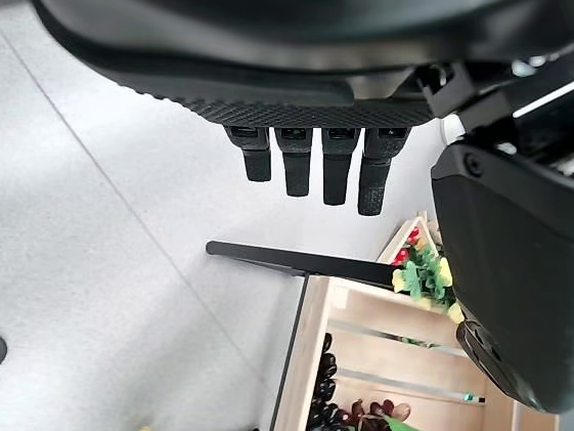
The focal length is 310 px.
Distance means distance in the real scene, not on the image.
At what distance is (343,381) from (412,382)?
0.115 metres

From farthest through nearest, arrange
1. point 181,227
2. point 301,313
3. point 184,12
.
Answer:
point 181,227 → point 301,313 → point 184,12

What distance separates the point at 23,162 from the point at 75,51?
0.548 m

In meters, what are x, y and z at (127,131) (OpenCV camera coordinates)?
(-0.277, -0.147, 0.573)

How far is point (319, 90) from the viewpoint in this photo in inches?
2.44

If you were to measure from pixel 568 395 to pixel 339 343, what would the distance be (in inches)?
15.91

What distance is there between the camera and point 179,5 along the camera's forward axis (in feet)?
0.160

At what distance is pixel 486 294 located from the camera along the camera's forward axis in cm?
7.6

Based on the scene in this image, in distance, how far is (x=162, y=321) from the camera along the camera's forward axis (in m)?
0.620

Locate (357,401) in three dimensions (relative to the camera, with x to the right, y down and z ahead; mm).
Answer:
(97, 253, 410)

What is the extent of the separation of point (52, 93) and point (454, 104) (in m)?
0.611

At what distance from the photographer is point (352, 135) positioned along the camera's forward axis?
0.365 ft

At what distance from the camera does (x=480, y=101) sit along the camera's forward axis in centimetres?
5.6

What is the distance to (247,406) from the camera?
2.492ft

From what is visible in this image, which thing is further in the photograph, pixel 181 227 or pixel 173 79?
pixel 181 227

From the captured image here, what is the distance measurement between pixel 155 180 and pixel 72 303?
24.3 centimetres

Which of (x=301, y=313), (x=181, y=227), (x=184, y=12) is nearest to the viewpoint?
(x=184, y=12)

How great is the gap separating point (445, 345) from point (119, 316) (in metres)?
0.558

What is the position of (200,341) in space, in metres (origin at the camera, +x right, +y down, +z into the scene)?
(-0.183, 0.269, 0.674)

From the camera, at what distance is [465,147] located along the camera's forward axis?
62 millimetres

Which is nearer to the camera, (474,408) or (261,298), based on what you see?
(474,408)

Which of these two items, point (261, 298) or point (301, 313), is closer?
point (301, 313)

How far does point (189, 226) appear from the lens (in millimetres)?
654
